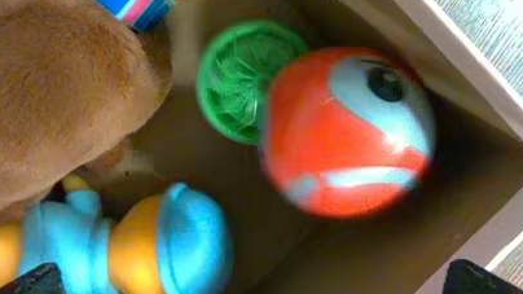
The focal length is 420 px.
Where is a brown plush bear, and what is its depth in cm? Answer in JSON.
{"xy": [3, 82], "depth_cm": 12.0}
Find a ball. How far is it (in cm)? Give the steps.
Position in the image: (348, 141)
Opposite edges: (262, 132), (434, 132)
Apparent size = 434 − 262 = 172 px
Physical size ≈ 5.7 cm
Distance = focal length × physical size / apparent size = 420 × 5.7 / 172 = 13.9 cm
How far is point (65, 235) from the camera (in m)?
0.16
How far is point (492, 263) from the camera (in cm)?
10.6
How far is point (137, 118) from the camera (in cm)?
15.9
